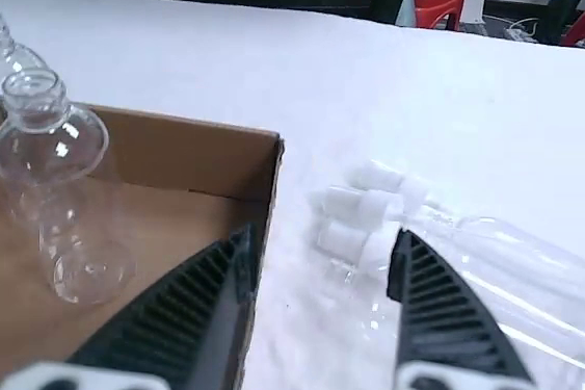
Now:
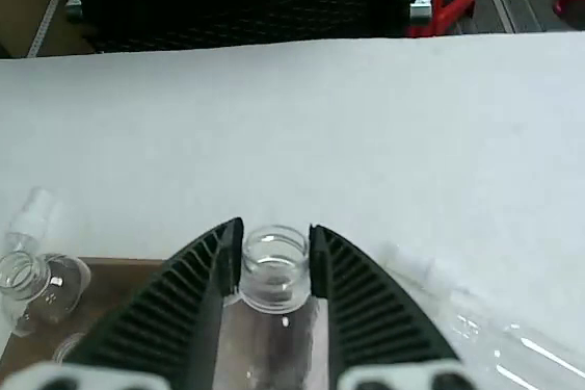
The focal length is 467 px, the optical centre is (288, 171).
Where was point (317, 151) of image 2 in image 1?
[301, 88]
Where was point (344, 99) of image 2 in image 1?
[332, 57]
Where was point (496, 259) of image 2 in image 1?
[468, 188]
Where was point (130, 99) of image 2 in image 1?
[123, 25]
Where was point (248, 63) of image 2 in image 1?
[244, 19]
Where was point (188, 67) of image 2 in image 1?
[185, 12]
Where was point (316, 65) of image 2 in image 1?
[308, 30]
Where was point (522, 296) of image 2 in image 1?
[492, 218]
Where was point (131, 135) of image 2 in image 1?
[117, 50]
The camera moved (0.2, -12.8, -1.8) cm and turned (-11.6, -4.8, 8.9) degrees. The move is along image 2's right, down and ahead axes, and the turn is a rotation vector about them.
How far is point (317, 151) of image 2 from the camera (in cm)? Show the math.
In image 1: (301, 88)
Lens distortion: small
Corrected for the turn = (301, 88) rotated by (11.6, 4.8, -8.9) degrees = (321, -19)
Parallax in y = -19 − 151 = -170 px
Pixels from centre = -19 − 171 = -190 px
Depth = (focal length × move down − pixels from centre × move ahead) ÷ parallax = (467 × (-12.8) − (-190) × (-1.8)) ÷ (-170) = (-5977.6 − 342) ÷ (-170) = -6319.6 ÷ (-170) = 37.2 cm
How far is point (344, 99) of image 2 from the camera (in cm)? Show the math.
In image 1: (332, 57)
Lens distortion: small
Corrected for the turn = (332, 57) rotated by (11.6, 4.8, -8.9) degrees = (349, -61)
Parallax in y = -61 − 99 = -160 px
Pixels from centre = -61 − 171 = -232 px
Depth = (focal length × move down − pixels from centre × move ahead) ÷ parallax = (467 × (-12.8) − (-232) × (-1.8)) ÷ (-160) = (-5977.6 − 417.6) ÷ (-160) = -6395.2 ÷ (-160) = 40.0 cm
